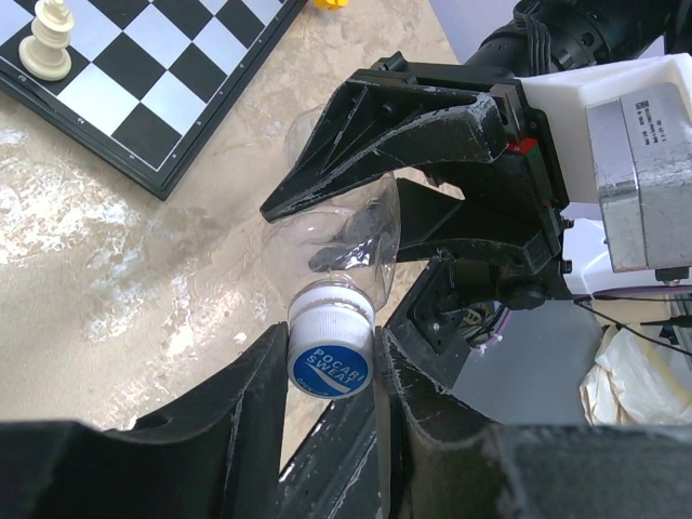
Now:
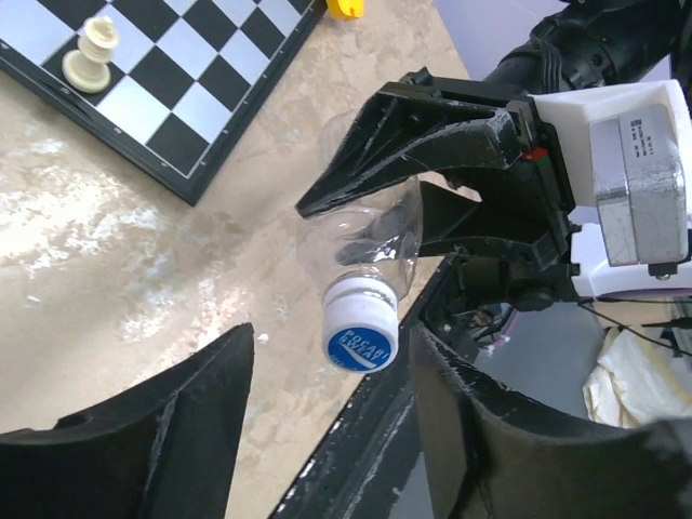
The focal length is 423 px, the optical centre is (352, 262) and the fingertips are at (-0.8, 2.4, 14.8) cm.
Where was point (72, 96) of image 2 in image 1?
[31, 84]
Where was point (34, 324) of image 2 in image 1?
out of view
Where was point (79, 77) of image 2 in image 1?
[37, 64]
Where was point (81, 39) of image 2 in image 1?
[34, 23]
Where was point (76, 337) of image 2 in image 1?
[36, 337]
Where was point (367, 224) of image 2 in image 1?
[338, 226]
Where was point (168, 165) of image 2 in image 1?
[136, 158]
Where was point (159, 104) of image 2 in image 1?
[126, 93]
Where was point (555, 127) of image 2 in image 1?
[545, 113]
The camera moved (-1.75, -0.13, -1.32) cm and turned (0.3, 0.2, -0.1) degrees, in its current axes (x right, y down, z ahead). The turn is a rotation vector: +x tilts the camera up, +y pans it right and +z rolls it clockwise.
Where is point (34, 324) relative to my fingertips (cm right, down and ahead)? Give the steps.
Match in image 1: out of view, so can't triangulate
Estimated depth ≈ 25.4 cm
Right of the camera ≈ -19.4 cm
Down from the camera ≈ 3.8 cm
Offset = (right, down, depth) - fingertips = (-19.4, 3.8, 25.4) - (-0.8, 2.4, 14.8) = (-18.6, 1.4, 10.6) cm
Would closing now pinch that exact spot? no
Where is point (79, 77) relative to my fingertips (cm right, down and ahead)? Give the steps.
Match in image 1: (37, 64)
Lens distortion: small
With the camera's turn undone = (37, 64) rotated by (-0.3, -0.2, 0.1) degrees = (36, 66)
Parallax in x = 36 - 79 = -43 px
Pixels from centre = 36 - 352 = -316 px
Depth = (focal length * move right - pixels from centre * move ahead) / parallax = (423 * (-1.75) - (-316) * (-1.32)) / (-43) = (-740.25 - 417.12) / (-43) = -1157.37 / (-43) = 26.9 cm
Right of the camera ≈ -17.6 cm
Down from the camera ≈ -12.0 cm
Offset = (right, down, depth) - fingertips = (-17.6, -12.0, 26.9) - (-0.8, 2.4, 14.8) = (-16.8, -14.4, 12.1) cm
Would closing now pinch that exact spot? no
